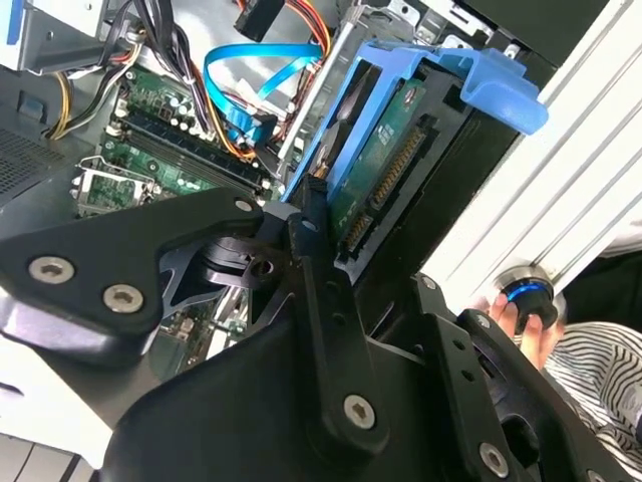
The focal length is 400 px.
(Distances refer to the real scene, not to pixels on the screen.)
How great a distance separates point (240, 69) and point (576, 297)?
0.694 metres

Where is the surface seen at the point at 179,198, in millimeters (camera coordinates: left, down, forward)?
(34, -10, 98)

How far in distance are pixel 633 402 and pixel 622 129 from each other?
49.7cm

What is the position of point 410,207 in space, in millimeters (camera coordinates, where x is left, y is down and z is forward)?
(-27, -9, 116)

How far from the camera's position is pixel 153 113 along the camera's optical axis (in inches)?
14.32

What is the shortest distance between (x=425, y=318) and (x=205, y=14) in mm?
346

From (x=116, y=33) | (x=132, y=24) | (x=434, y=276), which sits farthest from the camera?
(x=434, y=276)

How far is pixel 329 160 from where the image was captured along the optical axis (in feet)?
0.552

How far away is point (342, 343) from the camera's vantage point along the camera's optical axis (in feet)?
0.248

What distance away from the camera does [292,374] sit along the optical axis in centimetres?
7.3

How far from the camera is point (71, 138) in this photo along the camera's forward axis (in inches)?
15.04

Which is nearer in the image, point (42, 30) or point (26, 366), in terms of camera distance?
point (26, 366)

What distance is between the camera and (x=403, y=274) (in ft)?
0.407

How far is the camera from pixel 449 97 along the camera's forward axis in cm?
10.4

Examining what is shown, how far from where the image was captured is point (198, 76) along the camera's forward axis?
0.298 meters

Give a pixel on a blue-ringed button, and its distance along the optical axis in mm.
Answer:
(530, 295), 445 mm

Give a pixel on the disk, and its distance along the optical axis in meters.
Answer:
(385, 162), 0.115 meters

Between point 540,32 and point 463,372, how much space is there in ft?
0.608

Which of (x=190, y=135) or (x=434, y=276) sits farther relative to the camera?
(x=434, y=276)
